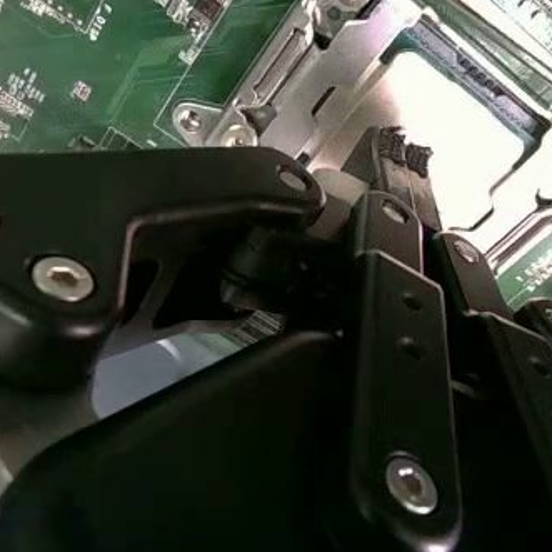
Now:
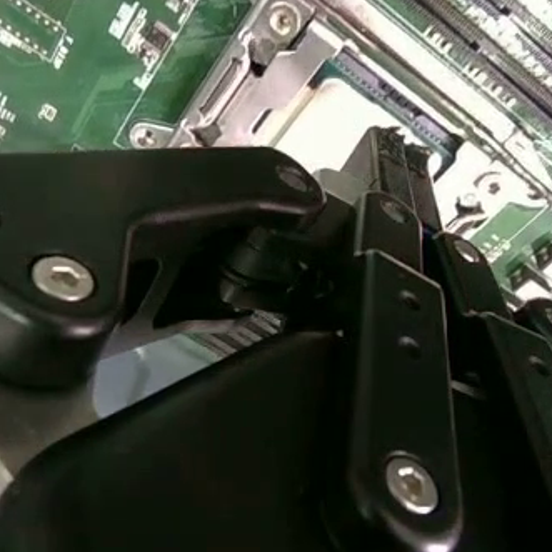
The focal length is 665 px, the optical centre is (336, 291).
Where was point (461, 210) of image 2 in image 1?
[540, 203]
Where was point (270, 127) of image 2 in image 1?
[333, 107]
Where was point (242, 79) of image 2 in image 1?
[304, 52]
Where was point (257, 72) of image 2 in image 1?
[321, 44]
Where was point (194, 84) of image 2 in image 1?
[247, 58]
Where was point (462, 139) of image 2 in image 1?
[549, 122]
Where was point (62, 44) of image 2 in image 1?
[99, 12]
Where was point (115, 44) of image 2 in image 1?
[160, 12]
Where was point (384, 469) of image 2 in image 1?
on the gripper
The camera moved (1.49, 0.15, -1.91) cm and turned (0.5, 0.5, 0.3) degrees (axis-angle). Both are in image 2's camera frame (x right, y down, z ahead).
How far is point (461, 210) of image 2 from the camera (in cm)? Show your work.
Same point in image 1: (540, 203)
Lens distortion: small
With the camera's turn undone = (540, 203) rotated by (-0.5, -0.5, -0.3) degrees = (533, 208)
Shift in x = 533 - 461 = 72 px
Pixels from centre = 533 - 336 = 197 px
Depth = (focal length * move right - pixels from centre * move ahead) / shift = (665 * 1.49 - 197 * (-1.91)) / 72 = (990.85 - (-376.27)) / 72 = 1367.12 / 72 = 19.0 cm
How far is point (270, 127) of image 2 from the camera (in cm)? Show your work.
Same point in image 1: (333, 107)
Lens distortion: small
With the camera's turn undone = (333, 107) rotated by (-0.5, -0.5, -0.3) degrees = (326, 113)
Shift in x = 326 - 270 = 56 px
Pixels from centre = 326 - 336 = -10 px
Depth = (focal length * move right - pixels from centre * move ahead) / shift = (665 * 1.49 - (-10) * (-1.91)) / 56 = (990.85 - 19.1) / 56 = 971.75 / 56 = 17.4 cm
